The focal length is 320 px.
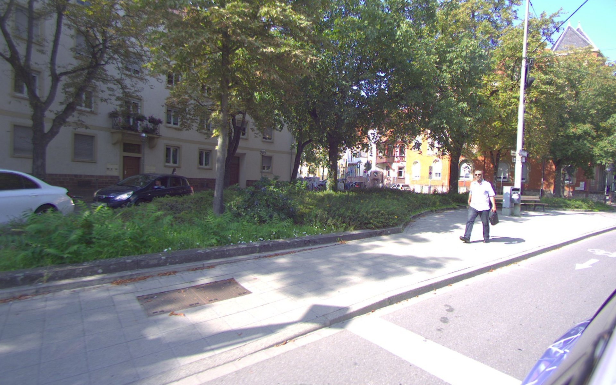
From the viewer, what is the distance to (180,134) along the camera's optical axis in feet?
84.6

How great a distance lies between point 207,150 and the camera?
28.1 m

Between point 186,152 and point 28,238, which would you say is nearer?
point 28,238

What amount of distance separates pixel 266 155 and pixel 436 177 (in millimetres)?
23383

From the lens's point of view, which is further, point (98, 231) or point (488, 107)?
point (488, 107)

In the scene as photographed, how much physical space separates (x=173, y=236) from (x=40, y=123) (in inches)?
547

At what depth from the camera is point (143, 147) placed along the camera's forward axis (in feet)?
76.8

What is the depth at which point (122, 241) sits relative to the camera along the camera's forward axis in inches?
186

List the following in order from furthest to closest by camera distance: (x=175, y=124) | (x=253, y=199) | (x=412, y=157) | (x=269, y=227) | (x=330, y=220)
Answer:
(x=412, y=157)
(x=175, y=124)
(x=253, y=199)
(x=330, y=220)
(x=269, y=227)

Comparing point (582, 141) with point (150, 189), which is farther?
point (582, 141)

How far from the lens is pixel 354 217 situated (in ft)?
25.9

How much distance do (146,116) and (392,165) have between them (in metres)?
45.4

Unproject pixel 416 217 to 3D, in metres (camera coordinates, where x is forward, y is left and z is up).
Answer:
(11.15, -3.93, -0.96)

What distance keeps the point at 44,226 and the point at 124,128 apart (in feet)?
62.9

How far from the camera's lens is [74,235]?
4.40m

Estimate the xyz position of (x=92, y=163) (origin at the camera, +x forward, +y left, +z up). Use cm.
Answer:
(2041, 1353, 159)

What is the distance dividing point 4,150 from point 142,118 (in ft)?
24.8

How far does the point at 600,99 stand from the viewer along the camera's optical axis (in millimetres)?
22279

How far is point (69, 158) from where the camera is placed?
19.2 m

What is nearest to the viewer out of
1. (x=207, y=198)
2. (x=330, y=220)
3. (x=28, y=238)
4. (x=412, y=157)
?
(x=28, y=238)

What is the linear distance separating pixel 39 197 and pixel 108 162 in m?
15.7

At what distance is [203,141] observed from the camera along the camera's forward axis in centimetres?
2746

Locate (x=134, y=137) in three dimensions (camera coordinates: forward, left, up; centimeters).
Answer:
(2277, 1212, 351)
